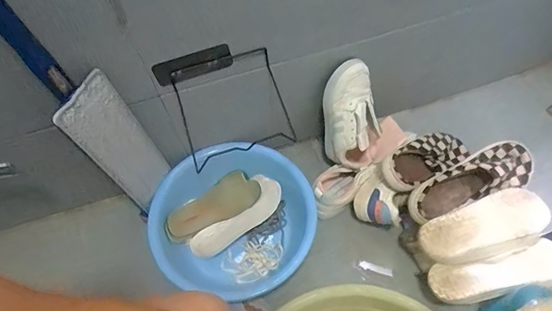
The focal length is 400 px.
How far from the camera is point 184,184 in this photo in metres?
0.88

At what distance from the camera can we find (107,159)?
700 millimetres

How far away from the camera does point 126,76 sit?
679 millimetres

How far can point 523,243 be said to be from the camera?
2.329ft

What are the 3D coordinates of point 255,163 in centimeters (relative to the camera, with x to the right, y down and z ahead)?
(-4.6, 1.9, 90.8)

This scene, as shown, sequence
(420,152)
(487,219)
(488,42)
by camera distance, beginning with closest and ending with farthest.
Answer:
(487,219), (420,152), (488,42)

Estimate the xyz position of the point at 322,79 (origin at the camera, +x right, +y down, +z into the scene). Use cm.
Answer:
(9.6, -15.7, 83.7)

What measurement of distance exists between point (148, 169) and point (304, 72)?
36.7 centimetres

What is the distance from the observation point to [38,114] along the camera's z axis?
636 millimetres

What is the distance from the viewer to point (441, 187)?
79.2 centimetres

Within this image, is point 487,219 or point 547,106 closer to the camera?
point 487,219

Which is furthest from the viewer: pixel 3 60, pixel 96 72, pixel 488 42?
pixel 488 42

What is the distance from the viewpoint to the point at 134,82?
0.68 meters

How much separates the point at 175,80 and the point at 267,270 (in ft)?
1.37

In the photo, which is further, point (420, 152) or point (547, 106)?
point (547, 106)

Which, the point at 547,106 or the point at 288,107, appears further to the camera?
the point at 547,106

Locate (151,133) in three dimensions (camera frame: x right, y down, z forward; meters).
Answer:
(-0.247, -0.043, 0.796)

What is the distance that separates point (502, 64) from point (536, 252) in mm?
480

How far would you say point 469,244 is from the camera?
716 mm

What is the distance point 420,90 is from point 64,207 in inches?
34.01

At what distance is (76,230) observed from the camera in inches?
35.31

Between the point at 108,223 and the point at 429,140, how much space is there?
729mm

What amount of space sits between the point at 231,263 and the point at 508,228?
1.741 feet
